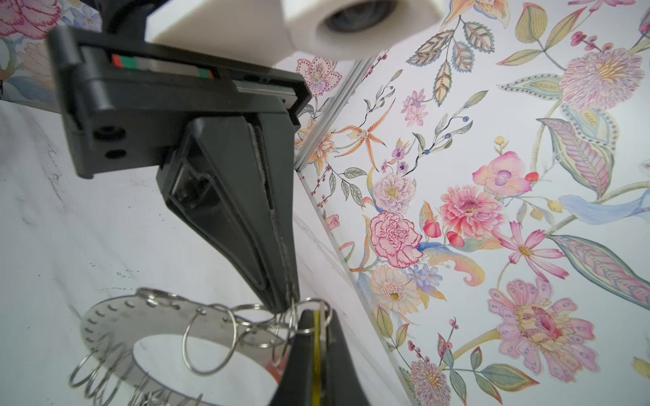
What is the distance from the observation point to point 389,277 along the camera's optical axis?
0.623m

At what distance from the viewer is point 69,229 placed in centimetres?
34.7

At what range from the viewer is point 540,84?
44.1 centimetres

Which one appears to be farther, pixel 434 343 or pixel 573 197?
pixel 434 343

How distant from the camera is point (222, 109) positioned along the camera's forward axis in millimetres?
86

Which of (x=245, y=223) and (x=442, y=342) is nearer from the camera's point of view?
(x=245, y=223)

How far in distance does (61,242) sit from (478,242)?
0.740 metres

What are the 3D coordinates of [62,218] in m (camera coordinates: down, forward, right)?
(0.038, 0.352, -0.394)

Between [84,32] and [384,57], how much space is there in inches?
30.72

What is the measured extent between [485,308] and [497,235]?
0.143m

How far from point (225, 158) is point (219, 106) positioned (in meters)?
0.019

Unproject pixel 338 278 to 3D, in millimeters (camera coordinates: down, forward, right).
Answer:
(222, 622, 60)

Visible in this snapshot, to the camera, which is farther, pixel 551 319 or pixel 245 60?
pixel 551 319

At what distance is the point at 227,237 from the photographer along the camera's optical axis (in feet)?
0.376

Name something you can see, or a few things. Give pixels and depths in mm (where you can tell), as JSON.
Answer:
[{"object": "thin strip", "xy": [317, 351], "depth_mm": 72}, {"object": "flat grey disc", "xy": [105, 327]}]

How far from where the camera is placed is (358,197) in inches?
28.63

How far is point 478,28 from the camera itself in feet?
1.726

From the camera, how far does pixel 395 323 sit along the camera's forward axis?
23.33 inches
